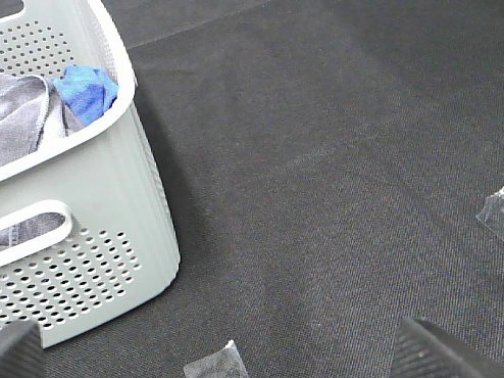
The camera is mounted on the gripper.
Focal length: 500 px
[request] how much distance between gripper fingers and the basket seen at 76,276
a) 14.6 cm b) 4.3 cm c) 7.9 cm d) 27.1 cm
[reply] d
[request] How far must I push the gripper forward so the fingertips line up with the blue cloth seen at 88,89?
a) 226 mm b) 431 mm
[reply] b
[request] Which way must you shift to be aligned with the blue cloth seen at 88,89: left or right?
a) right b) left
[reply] b
